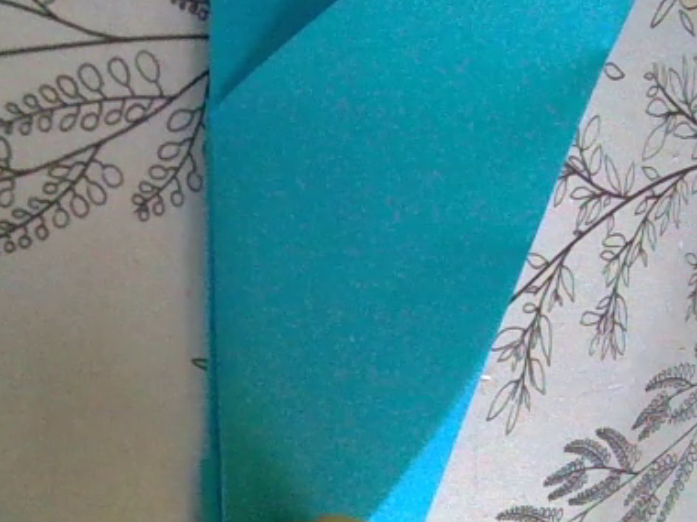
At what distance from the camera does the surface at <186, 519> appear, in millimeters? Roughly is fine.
82 mm
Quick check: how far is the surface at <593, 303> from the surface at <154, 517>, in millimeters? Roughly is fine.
84 mm
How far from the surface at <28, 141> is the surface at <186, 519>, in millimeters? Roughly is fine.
46 mm
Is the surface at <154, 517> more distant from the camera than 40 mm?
yes
